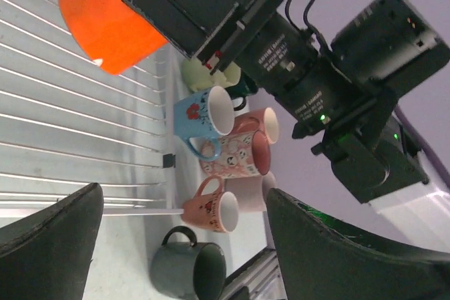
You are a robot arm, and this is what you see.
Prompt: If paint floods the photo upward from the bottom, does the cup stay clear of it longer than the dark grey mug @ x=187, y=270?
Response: Yes.

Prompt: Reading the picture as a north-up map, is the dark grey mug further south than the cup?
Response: Yes.

